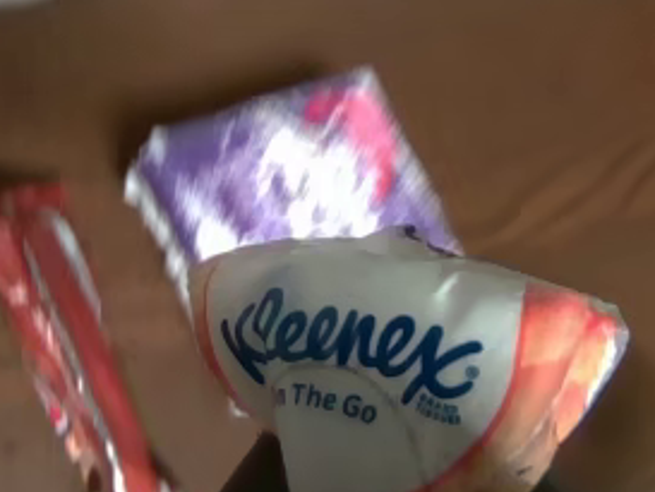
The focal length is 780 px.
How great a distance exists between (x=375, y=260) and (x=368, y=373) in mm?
12

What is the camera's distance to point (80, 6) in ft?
1.276

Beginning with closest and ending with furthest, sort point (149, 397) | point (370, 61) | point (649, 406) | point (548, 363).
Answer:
point (548, 363), point (149, 397), point (370, 61), point (649, 406)

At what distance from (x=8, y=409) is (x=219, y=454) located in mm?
94

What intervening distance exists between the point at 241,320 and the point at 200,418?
0.986 feet

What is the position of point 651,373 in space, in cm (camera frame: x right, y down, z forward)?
(21.1, 8.2, 50.1)

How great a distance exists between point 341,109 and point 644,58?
0.316 meters

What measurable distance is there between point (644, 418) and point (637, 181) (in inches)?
6.41

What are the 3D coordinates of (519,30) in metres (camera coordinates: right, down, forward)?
(0.132, -0.149, 0.520)

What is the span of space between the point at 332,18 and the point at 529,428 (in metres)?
0.411

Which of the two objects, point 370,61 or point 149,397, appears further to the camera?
point 370,61

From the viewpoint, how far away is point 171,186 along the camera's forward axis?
1.101 ft

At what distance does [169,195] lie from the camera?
337 mm

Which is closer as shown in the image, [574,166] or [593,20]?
[574,166]

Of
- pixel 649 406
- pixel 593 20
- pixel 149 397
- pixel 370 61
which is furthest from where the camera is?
pixel 593 20

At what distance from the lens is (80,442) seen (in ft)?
1.091

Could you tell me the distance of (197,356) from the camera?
376 mm

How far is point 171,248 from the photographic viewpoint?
356 millimetres

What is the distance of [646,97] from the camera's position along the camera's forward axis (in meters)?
0.563

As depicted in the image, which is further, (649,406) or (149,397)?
(649,406)

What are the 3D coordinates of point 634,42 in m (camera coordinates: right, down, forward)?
(0.235, -0.156, 0.573)

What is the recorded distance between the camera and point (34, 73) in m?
0.372

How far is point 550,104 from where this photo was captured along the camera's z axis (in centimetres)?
51.7
